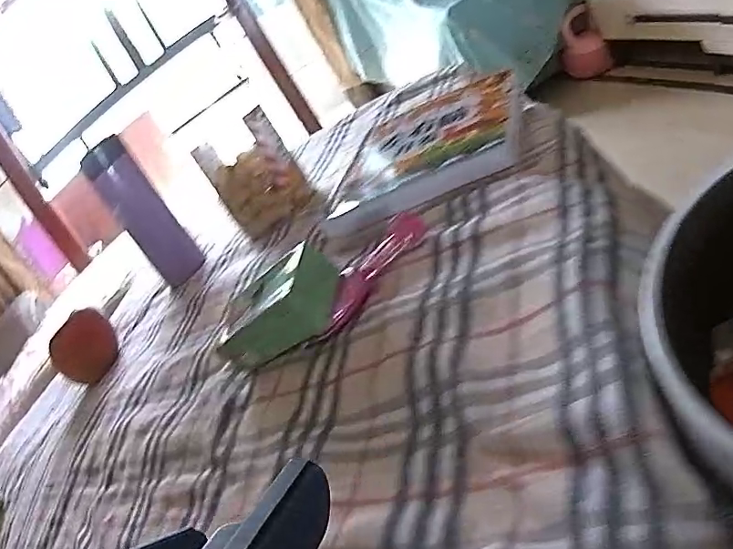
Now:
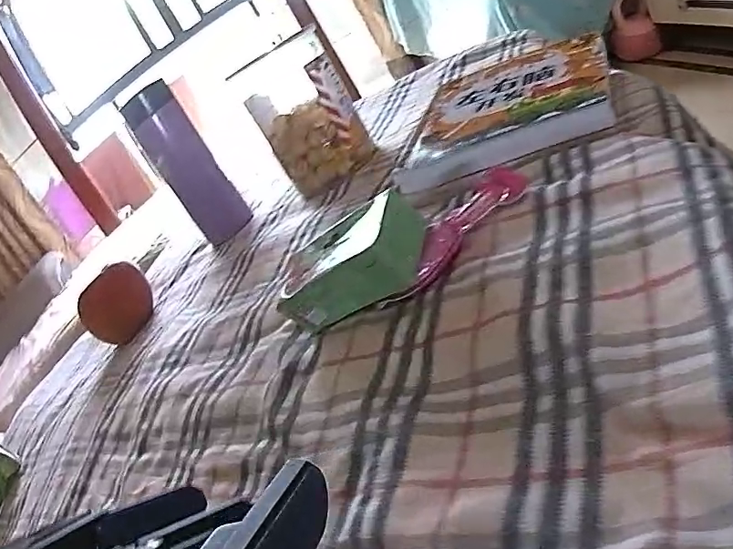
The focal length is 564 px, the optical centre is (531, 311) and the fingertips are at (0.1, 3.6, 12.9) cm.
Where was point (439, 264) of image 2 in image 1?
[350, 308]
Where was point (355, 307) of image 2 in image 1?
[281, 348]
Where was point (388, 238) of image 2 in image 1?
[302, 288]
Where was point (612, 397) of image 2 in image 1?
[475, 426]
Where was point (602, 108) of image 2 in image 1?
[500, 151]
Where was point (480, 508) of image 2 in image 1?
[367, 524]
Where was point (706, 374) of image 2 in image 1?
[548, 405]
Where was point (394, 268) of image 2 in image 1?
[308, 314]
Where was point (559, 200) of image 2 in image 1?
[453, 244]
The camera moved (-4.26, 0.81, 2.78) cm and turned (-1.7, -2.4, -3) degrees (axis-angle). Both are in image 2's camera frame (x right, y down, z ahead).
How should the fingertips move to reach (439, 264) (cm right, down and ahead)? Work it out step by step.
In image 1: (350, 308)
Lens distortion: too large to triangulate
Depth ≈ 28.7 cm
Right of the camera = (x - centre x) · depth / focal length = (439 - 531) · 28.7 / 564 = -4.7 cm
Down from the camera = (y - centre y) · depth / focal length = (264 - 311) · 28.7 / 564 = -2.4 cm
From the fingertips = (right, down, depth) - fingertips = (-4.7, -2.4, 28.7) - (0.1, 3.6, 12.9) = (-4.8, -6.0, 15.8) cm
Would the fingertips close on that exact spot? no
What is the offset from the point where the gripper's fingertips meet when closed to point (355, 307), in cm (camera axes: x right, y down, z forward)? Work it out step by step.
In image 1: (281, 348)
Lens distortion: too large to triangulate
Depth ≈ 29.0 cm
Right of the camera ≈ -9.4 cm
Down from the camera ≈ -0.3 cm
From the fingertips = (right, down, depth) - fingertips = (-9.4, -0.3, 29.0) - (0.1, 3.6, 12.9) = (-9.5, -3.9, 16.1) cm
Would the fingertips close on that exact spot? no
